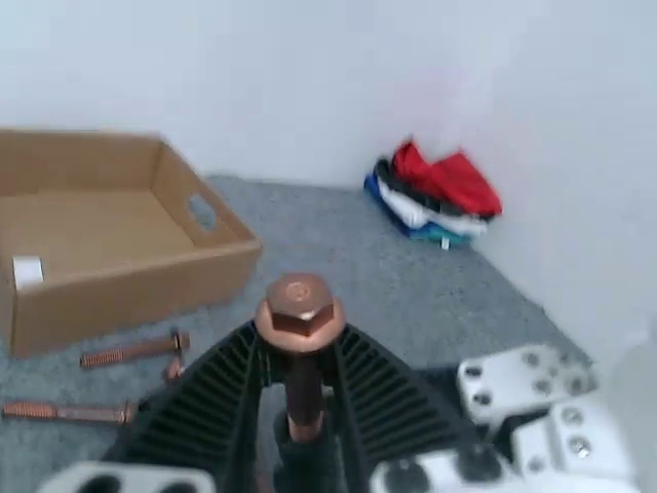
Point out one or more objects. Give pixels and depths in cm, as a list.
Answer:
- copper-coloured hex-head bolt (299, 309): 11.7 cm

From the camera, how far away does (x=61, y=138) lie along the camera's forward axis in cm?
41.8

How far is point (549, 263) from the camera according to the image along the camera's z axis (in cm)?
70.5

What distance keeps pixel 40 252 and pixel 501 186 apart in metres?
0.65

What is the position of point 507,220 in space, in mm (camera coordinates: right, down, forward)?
(293, -43, 751)

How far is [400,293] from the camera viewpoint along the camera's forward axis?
22.47 inches

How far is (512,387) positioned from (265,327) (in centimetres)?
8.4

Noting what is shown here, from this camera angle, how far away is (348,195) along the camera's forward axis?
0.73 metres

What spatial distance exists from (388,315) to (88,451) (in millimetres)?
326

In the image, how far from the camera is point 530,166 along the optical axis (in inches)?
28.34

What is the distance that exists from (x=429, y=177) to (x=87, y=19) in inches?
19.58

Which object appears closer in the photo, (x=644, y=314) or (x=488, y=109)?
(x=644, y=314)

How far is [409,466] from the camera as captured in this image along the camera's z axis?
0.07 metres

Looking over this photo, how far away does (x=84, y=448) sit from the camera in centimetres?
27.8

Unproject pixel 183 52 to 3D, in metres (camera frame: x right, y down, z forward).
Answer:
(-0.152, -0.205, 0.492)

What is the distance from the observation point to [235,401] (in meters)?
0.10

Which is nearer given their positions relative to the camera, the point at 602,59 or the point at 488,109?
the point at 602,59

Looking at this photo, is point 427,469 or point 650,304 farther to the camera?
point 650,304
